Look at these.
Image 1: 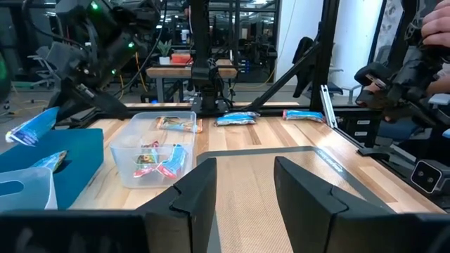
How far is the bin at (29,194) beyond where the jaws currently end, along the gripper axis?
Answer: 15.5 centimetres.
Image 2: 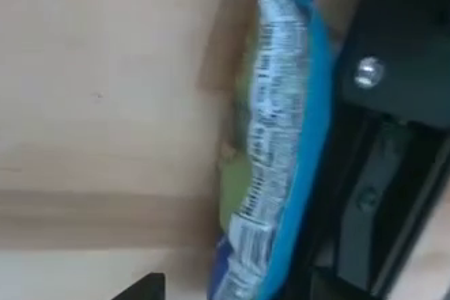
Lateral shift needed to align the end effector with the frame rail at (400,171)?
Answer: Right by 6.9 centimetres.
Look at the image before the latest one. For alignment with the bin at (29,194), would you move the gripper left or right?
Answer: Left.
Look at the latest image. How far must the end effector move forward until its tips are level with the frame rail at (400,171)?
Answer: 7.4 centimetres.
